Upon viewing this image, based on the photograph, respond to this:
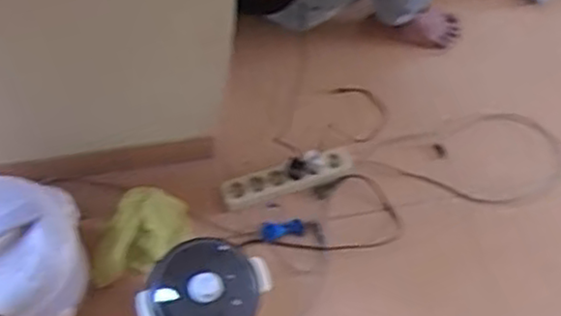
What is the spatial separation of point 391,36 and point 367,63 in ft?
0.315

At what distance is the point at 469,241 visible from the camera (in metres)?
1.508

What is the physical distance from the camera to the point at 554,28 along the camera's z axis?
5.683 feet

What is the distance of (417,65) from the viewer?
5.457 ft

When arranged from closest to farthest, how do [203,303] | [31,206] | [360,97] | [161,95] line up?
[31,206], [203,303], [161,95], [360,97]

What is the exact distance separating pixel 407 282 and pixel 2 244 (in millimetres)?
783

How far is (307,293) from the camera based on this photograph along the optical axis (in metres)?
1.414

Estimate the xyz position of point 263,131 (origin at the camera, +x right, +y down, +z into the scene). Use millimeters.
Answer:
(-36, -58, 1529)

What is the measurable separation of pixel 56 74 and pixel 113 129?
221 millimetres

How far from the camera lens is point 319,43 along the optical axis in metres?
1.625

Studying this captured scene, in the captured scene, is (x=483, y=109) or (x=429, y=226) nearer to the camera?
(x=429, y=226)

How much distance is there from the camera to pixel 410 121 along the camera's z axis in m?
1.610

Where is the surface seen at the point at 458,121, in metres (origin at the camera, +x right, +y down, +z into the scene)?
(0.421, -0.087, 1.639)

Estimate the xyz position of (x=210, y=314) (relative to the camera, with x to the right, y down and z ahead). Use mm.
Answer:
(-127, 284, 1304)

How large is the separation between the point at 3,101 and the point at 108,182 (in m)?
0.254

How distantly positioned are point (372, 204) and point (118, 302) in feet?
1.825

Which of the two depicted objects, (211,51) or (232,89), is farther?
(232,89)

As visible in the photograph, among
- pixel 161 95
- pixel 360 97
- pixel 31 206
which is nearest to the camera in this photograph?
pixel 31 206

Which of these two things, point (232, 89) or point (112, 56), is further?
point (232, 89)

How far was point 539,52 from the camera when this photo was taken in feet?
5.646

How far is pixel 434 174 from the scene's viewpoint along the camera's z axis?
1.572m

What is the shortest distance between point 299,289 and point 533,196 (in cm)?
57.9

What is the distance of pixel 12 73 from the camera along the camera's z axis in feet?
4.208
